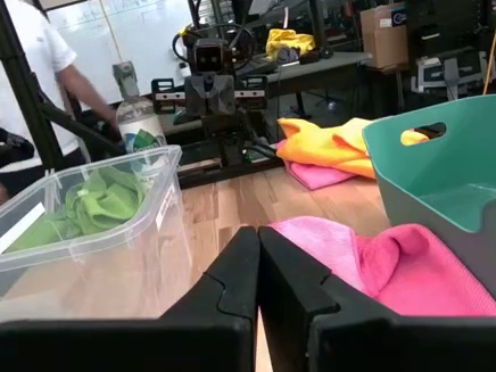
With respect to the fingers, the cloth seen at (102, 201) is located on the left.
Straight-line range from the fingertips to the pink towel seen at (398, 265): 29.8 cm.
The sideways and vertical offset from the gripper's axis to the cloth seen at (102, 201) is 16.8 cm left and 13.6 cm down.
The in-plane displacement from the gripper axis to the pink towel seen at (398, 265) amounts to 15.5 cm right and 14.6 cm down.
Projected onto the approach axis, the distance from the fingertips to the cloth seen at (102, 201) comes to 33.5 cm.
